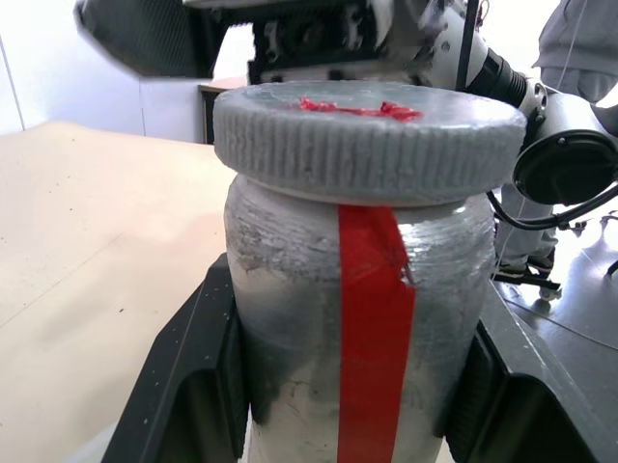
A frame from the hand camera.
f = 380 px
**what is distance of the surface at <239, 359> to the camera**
Approximately 6.7 centimetres.

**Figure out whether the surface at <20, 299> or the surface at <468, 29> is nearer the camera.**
The surface at <468, 29>.

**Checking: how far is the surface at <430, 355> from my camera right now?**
Approximately 5.8 centimetres.

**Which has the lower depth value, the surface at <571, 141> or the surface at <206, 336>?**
The surface at <206, 336>.

